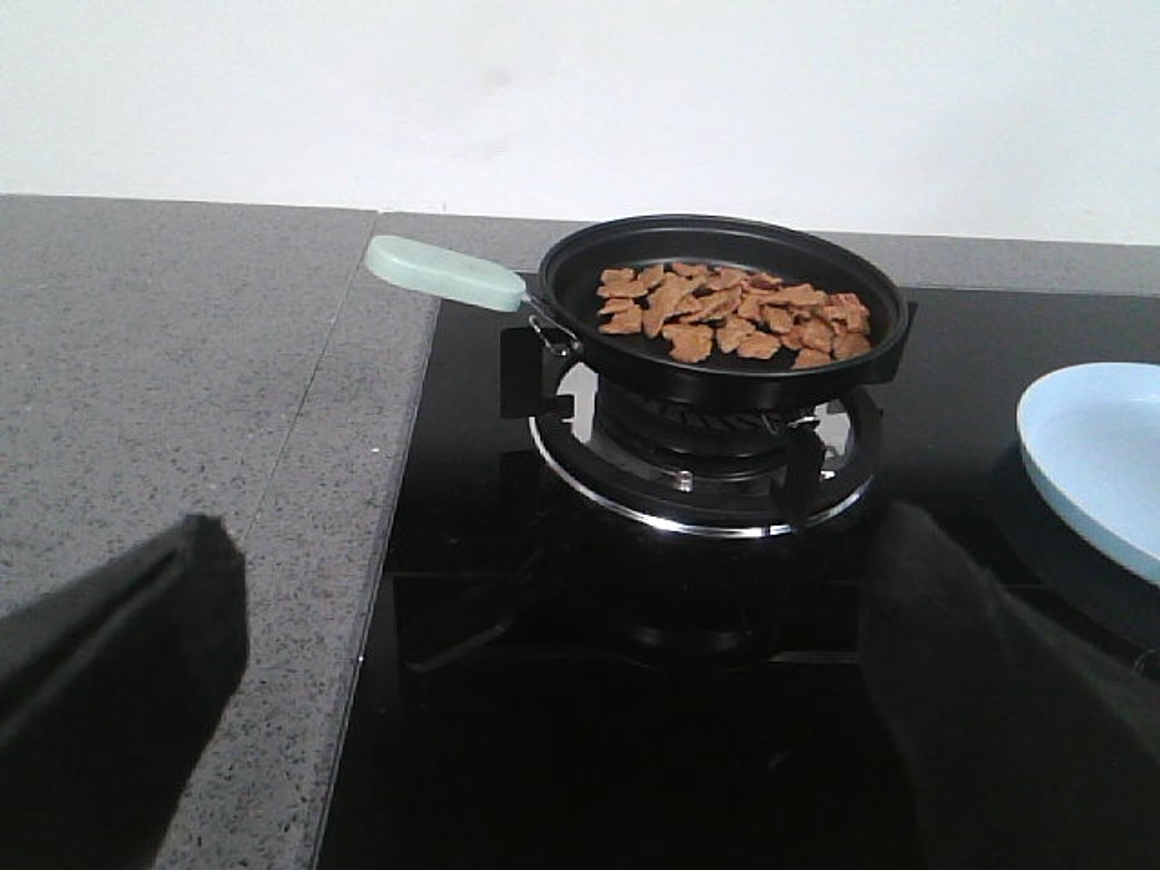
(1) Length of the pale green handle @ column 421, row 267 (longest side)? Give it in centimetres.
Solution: 6.3
